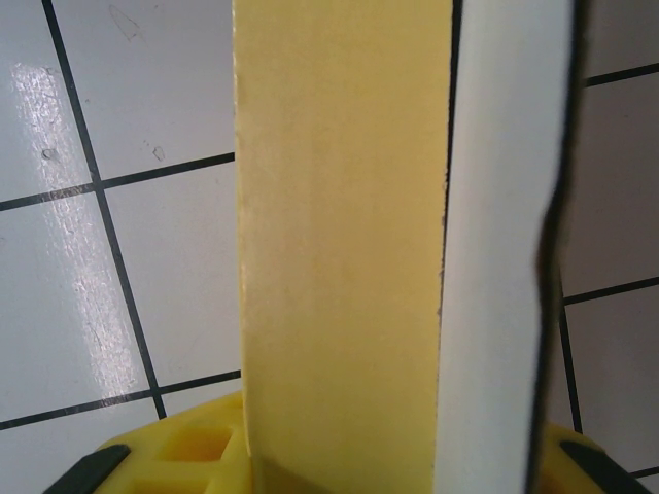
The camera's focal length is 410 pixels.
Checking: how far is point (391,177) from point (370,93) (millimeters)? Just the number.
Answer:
11
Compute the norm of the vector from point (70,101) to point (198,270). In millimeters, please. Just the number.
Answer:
92
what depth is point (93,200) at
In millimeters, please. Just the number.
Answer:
182
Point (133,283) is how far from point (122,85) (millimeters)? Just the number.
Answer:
88
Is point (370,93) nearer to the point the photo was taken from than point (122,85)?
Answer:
Yes
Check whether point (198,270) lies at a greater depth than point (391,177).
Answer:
Yes
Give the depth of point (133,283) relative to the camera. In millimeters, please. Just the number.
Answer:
187
